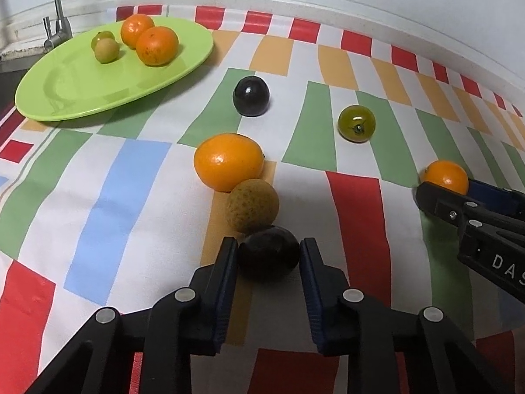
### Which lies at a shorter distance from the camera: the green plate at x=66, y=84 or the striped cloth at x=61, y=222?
the striped cloth

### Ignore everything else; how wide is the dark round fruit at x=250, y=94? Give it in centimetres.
2.7 cm

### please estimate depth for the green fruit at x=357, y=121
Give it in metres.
0.179 m

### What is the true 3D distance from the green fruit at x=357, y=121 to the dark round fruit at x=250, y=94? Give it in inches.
3.1 in

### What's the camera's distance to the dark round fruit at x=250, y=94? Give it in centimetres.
18.5 cm

